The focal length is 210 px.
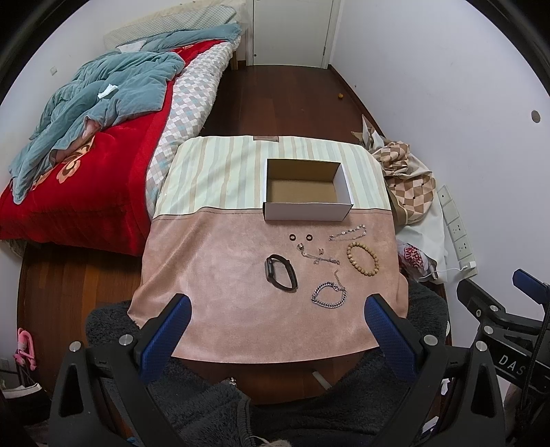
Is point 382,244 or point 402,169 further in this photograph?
point 402,169

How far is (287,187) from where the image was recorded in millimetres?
497

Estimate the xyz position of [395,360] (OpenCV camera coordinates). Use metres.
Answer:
(0.054, 0.058, 0.072)

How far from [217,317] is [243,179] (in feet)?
1.05

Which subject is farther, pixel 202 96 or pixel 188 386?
pixel 202 96

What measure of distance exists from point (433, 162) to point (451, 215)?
289 millimetres

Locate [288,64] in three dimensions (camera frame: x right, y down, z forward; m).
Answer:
(0.133, -1.940, 1.841)

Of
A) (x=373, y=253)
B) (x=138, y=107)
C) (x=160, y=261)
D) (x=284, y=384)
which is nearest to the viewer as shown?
(x=160, y=261)

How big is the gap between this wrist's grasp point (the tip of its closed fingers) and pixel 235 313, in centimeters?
27.6

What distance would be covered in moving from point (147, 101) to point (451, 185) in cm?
130.7

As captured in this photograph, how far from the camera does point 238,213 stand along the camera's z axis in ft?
1.51

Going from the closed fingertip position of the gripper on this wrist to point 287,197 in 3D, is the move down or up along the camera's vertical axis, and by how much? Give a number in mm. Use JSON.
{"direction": "up", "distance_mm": 118}

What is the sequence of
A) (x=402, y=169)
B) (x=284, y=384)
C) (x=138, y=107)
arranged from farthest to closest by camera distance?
(x=402, y=169)
(x=284, y=384)
(x=138, y=107)

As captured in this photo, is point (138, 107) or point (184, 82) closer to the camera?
point (138, 107)

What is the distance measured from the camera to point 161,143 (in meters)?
0.51

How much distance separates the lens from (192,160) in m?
0.52

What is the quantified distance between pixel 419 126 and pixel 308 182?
0.90 m

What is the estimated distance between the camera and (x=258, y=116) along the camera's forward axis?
4.357ft

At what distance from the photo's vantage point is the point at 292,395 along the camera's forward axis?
0.65 metres

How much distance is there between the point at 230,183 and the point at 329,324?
0.38m

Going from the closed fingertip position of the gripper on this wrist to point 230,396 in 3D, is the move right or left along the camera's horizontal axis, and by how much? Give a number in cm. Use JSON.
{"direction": "left", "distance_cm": 7.3}

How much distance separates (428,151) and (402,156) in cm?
22.3

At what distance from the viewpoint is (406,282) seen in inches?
17.00

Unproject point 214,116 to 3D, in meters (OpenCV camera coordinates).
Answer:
(-0.451, -0.853, 1.316)

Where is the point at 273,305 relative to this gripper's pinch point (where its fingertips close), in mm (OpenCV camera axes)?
(-6, 101, 251)

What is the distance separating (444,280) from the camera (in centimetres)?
70.2

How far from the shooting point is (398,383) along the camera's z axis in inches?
10.16
